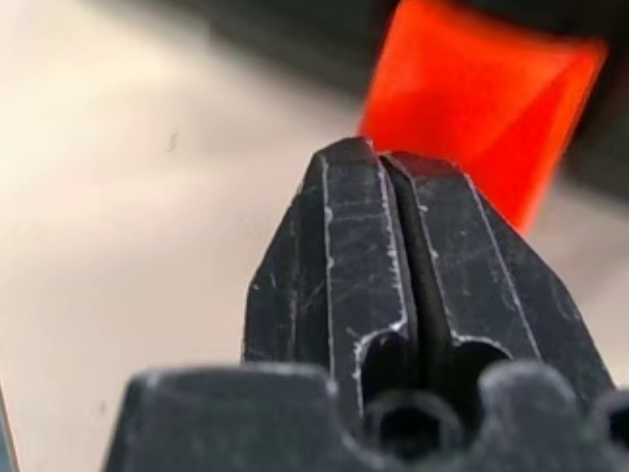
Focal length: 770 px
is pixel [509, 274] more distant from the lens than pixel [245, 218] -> No
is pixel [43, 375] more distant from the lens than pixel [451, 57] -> Yes
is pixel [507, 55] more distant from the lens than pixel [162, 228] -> No
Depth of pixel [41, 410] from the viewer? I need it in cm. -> 13.9
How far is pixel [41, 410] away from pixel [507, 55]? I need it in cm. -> 9.9
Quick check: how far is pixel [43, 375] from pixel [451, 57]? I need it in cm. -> 9.1
